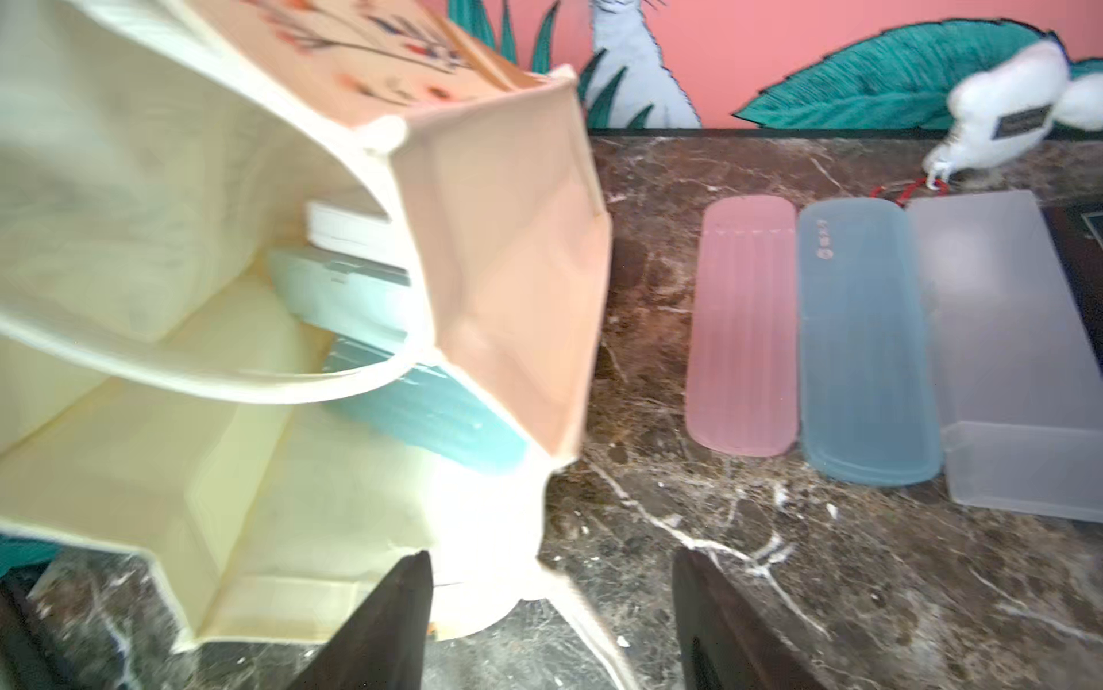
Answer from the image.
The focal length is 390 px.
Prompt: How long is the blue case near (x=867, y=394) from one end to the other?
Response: 218 mm.

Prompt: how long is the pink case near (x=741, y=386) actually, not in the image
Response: 218 mm.

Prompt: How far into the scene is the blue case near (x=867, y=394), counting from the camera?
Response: 262 mm.

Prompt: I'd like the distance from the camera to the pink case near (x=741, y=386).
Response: 287 mm.

